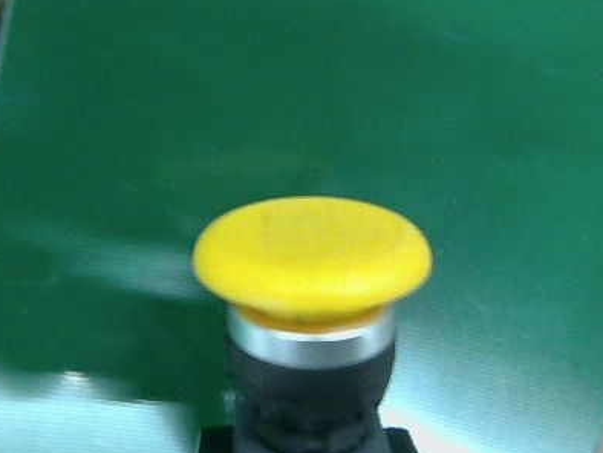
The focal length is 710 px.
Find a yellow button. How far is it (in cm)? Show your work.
Position in the image: (303, 262)
Edge pixels: (195, 263), (430, 263)
Size in pixels = 430 − 195 = 235 px
True size ≈ 4.1 cm
Distance = focal length × true size / size in pixels = 710 × 4.1 / 235 = 12.4 cm
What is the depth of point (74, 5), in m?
0.128
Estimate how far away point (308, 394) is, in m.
0.119
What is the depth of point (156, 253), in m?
0.142
